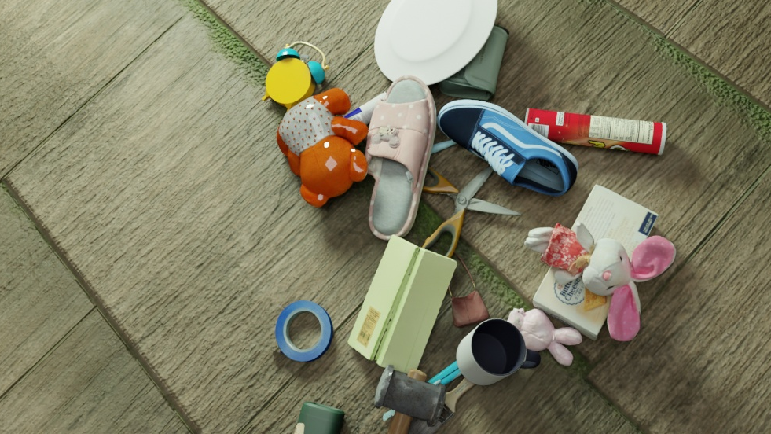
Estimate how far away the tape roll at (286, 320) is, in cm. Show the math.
Edge pixels: (304, 300), (304, 362)
Actual size across the line of sight ≈ 9.8 cm
Size in the image = 362 − 300 = 62 px
Focal length ≈ 720 px
Depth = focal length × actual size ÷ size in the image = 720 × 9.8 ÷ 62 = 113.8 cm
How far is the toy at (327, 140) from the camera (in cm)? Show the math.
Edge pixels: (305, 99), (347, 190)
Actual size across the line of sight ≈ 16.6 cm
Size in the image = √((347 − 305)² + (190 − 99)²) = 100 px
Depth = focal length × actual size ÷ size in the image = 720 × 16.6 ÷ 100 = 119.5 cm
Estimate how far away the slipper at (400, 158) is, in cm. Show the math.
Edge pixels: (409, 76), (385, 240)
Actual size across the line of sight ≈ 26.8 cm
Size in the image = √((409 − 385)² + (240 − 76)²) = 166 px
Depth = focal length × actual size ÷ size in the image = 720 × 26.8 ÷ 166 = 116.2 cm
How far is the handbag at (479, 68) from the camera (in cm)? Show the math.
Edge pixels: (506, 30), (445, 95)
Actual size across the line of sight ≈ 15.2 cm
Size in the image = √((506 − 445)² + (95 − 30)²) = 89 px
Depth = focal length × actual size ÷ size in the image = 720 × 15.2 ÷ 89 = 123.0 cm
